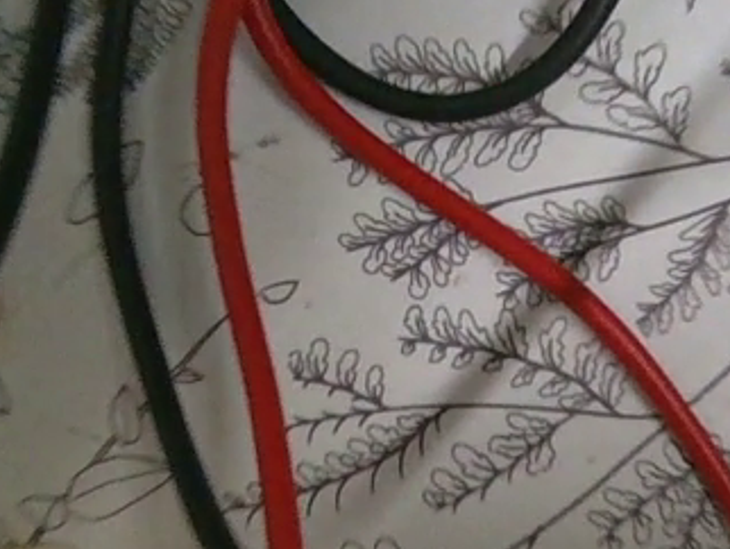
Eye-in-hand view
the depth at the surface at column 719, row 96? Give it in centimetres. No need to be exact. 10 cm
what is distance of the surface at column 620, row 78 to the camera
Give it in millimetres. 99 mm
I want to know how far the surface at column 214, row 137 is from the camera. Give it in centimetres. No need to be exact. 10 cm
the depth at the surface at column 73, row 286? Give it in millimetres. 102 mm
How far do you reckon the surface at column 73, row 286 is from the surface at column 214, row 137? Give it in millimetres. 23 mm
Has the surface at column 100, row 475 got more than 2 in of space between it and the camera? yes
